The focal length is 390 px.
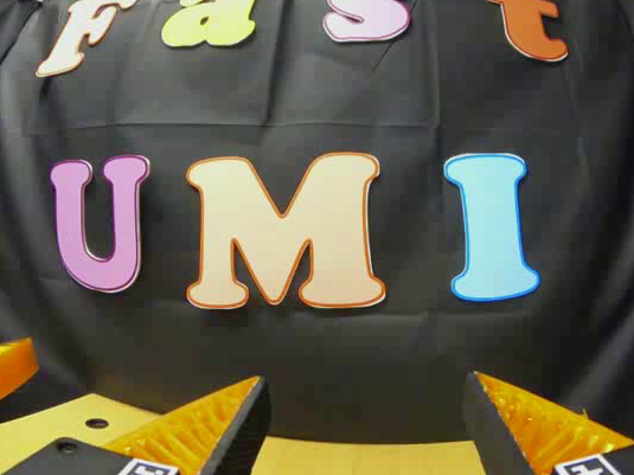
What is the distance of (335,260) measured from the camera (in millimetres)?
649

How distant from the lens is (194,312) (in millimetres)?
680

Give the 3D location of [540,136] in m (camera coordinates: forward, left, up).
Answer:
(0.622, -0.433, 0.221)

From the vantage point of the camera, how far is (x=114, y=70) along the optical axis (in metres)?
0.649

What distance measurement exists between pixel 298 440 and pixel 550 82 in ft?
3.258

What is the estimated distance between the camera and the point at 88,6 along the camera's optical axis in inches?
23.70

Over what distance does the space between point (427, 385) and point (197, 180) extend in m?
0.593

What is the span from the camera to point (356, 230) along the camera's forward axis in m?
0.646

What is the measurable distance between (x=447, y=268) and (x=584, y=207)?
12.31 inches

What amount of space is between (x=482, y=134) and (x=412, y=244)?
0.902 feet

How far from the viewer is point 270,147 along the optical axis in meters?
0.668

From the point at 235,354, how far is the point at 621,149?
917 mm

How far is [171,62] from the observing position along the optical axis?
0.680 m

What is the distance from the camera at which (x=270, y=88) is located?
0.676 meters

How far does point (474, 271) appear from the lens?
2.032ft

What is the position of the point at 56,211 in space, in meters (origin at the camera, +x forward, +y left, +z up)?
(0.661, 0.555, 0.049)

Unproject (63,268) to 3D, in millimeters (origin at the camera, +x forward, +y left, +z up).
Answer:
(684, 551, -84)

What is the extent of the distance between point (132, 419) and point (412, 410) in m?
0.610
